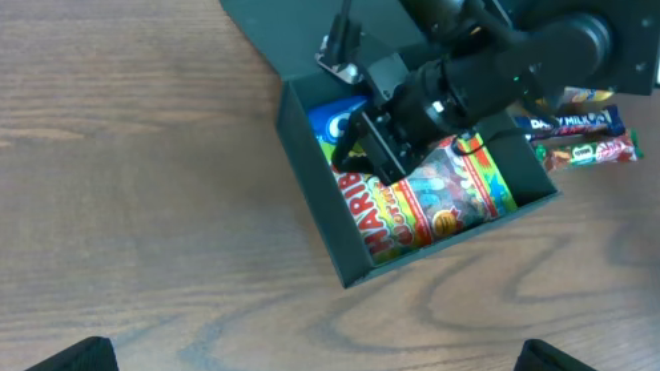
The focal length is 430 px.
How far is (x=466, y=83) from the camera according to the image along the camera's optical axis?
0.961 ft

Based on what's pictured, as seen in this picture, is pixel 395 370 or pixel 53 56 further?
pixel 53 56

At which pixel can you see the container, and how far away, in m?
(335, 228), 0.383 m

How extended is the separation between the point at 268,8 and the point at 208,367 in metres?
0.39

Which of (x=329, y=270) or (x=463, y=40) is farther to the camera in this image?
(x=329, y=270)

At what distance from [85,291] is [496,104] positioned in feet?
1.15

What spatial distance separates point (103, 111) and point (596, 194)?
1.765ft

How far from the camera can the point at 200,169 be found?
1.356ft

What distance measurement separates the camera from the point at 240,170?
0.42 m

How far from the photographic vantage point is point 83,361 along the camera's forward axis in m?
0.08

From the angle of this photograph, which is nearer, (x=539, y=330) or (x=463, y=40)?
(x=463, y=40)

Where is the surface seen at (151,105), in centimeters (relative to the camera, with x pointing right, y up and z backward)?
(-17.9, 8.0, -42.8)

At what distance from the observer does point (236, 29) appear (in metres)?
0.48

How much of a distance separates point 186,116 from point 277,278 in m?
0.19

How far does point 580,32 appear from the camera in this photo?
0.696ft

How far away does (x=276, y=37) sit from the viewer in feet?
1.58

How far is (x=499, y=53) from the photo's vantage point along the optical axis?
0.26 m

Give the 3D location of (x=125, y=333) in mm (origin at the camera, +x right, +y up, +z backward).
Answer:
(-170, -123, -345)
